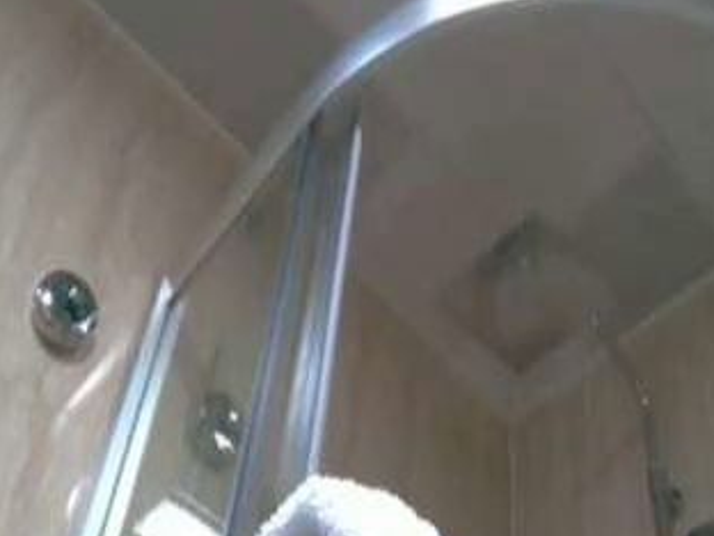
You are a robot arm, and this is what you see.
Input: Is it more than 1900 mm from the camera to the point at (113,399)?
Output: no
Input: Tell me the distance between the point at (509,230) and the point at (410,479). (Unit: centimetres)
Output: 40.7 cm
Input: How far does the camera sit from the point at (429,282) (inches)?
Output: 61.5 in
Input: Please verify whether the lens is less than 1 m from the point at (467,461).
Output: no
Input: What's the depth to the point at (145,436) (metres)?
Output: 1.070 m
